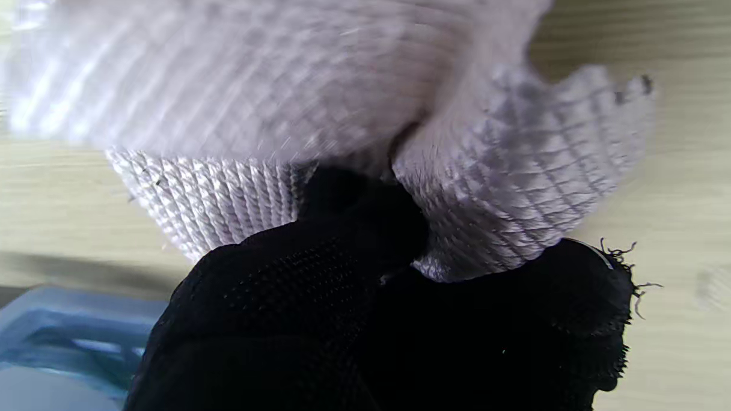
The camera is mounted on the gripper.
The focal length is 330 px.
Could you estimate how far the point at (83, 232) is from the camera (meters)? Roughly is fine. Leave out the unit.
0.15

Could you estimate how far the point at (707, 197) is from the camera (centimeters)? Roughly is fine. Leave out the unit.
10

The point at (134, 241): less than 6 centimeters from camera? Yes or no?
no

